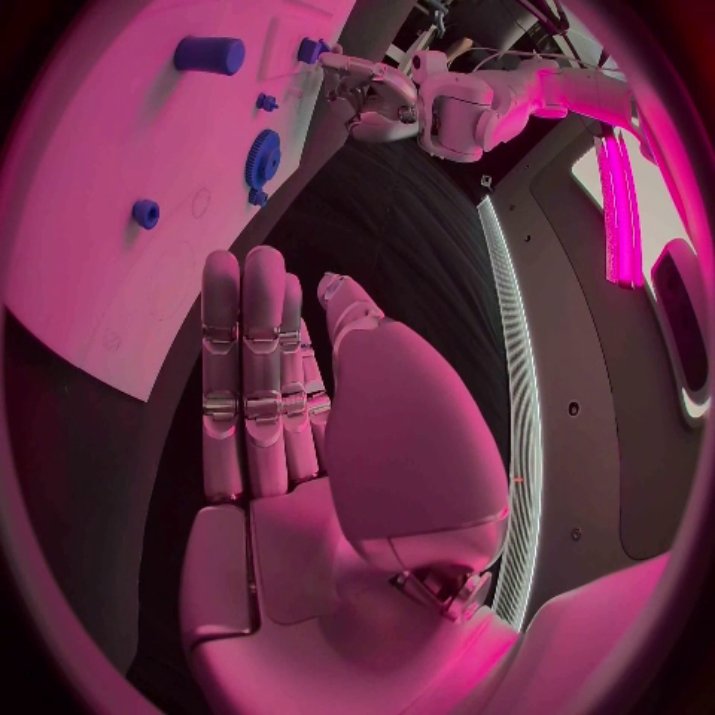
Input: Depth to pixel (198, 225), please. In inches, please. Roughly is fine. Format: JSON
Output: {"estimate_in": 6}
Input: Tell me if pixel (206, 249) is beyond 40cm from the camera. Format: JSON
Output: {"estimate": false}
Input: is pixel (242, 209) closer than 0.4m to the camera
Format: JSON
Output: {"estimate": true}
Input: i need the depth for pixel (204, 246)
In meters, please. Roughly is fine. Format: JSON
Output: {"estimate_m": 0.17}
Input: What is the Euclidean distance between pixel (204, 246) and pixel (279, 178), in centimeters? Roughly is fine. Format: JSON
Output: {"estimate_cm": 19}
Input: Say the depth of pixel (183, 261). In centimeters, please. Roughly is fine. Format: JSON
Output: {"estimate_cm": 14}
